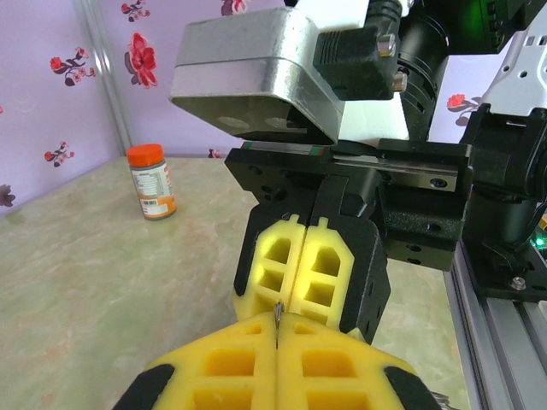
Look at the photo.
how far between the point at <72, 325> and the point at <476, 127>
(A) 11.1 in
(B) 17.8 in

(B) 17.8 in

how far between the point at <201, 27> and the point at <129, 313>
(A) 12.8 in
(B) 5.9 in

(A) 12.8 in

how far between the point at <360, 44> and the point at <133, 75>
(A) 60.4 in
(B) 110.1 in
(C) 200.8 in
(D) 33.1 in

(D) 33.1 in

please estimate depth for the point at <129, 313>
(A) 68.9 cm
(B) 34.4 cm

(B) 34.4 cm

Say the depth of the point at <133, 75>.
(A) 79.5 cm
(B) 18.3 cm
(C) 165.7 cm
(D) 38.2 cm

(A) 79.5 cm

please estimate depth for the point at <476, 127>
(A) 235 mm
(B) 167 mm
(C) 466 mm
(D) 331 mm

(D) 331 mm

